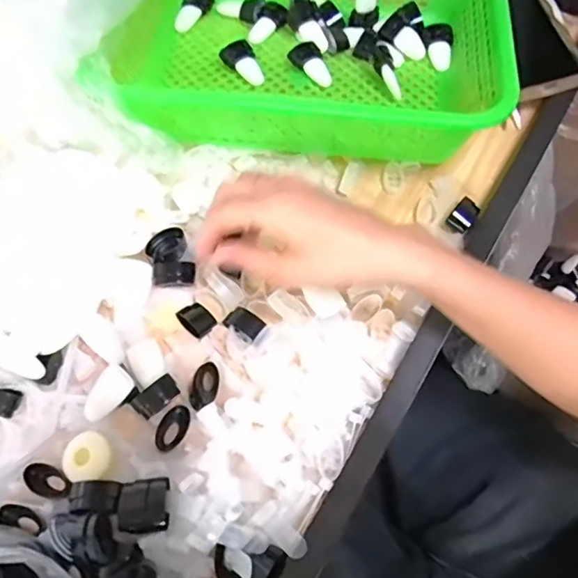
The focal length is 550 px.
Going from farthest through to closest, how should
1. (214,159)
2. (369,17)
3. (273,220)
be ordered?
(369,17) → (214,159) → (273,220)

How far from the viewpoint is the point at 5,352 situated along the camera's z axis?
39.7cm

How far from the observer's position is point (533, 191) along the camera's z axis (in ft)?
1.727

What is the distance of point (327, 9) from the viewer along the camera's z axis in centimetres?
59.0

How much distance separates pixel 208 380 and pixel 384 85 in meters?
0.341

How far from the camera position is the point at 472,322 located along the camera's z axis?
0.368 metres

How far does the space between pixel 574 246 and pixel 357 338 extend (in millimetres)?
615

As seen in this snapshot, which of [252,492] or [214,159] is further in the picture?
[214,159]

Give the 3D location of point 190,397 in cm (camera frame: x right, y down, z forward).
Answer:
(-7.4, 8.1, 41.2)

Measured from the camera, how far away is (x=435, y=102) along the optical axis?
549mm

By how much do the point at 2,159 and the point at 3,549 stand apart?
0.306m

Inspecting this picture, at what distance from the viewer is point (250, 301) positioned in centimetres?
44.5

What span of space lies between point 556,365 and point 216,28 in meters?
0.482

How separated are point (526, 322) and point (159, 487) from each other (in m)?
0.266

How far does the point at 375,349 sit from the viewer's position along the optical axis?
1.400ft

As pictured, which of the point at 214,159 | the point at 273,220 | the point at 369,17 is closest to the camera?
the point at 273,220

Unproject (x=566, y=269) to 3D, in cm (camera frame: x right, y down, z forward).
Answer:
(45.8, -3.2, 91.1)

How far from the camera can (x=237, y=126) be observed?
48.0 centimetres

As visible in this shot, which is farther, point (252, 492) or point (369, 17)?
point (369, 17)

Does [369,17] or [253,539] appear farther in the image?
[369,17]

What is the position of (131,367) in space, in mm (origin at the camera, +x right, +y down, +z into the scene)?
(-121, 60, 423)

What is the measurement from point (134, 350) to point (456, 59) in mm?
415

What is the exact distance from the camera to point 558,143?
66.1cm
